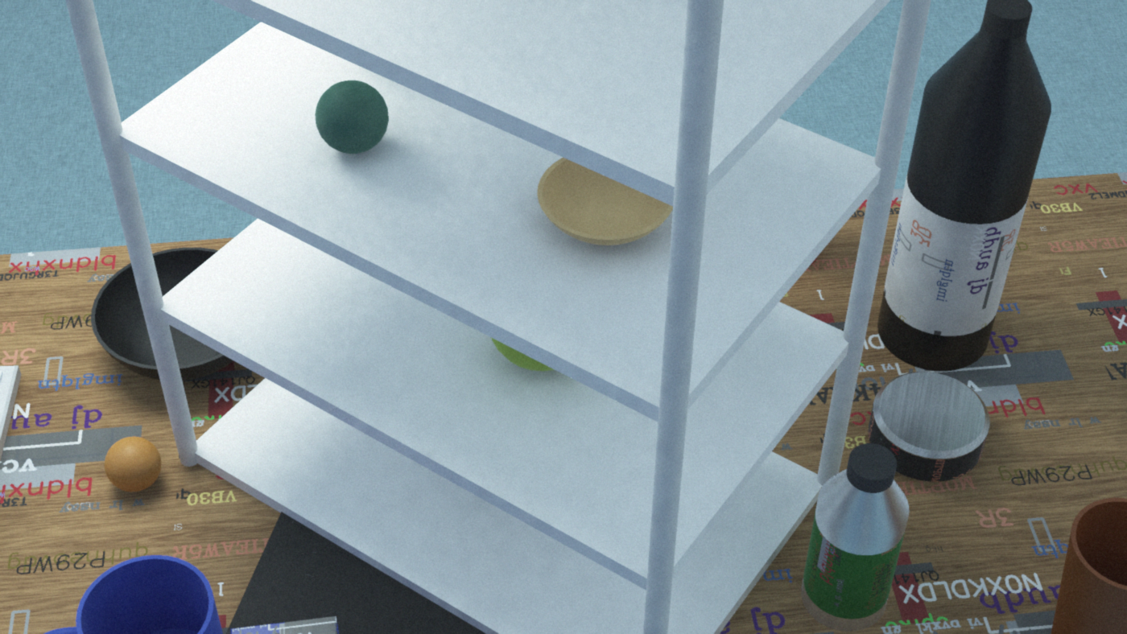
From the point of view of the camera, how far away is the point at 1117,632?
3.469 feet

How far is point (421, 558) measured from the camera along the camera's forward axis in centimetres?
115.5

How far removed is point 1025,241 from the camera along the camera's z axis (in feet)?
4.600

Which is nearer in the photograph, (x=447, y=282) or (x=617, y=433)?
(x=447, y=282)

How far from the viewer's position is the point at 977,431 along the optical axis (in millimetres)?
1208

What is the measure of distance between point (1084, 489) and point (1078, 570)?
18.7 cm

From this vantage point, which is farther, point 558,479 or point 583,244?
point 558,479

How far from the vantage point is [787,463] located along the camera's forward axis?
1.217 m

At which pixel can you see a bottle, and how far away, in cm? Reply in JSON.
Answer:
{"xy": [965, 195], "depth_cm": 117.0}

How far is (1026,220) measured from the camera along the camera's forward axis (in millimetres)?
1421

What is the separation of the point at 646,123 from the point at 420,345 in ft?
1.167

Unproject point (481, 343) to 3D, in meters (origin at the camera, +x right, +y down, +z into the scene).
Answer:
(-0.054, 0.018, 1.093)

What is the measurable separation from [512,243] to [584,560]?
0.303m

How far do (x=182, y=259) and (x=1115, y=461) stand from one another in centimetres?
73.5

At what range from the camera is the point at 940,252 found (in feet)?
3.980

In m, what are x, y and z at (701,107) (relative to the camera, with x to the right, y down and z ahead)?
(0.058, -0.088, 0.701)

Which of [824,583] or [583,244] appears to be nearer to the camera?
[583,244]

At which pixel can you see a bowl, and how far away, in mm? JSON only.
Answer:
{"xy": [597, 205], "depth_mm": 958}

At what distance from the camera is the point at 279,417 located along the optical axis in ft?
4.084
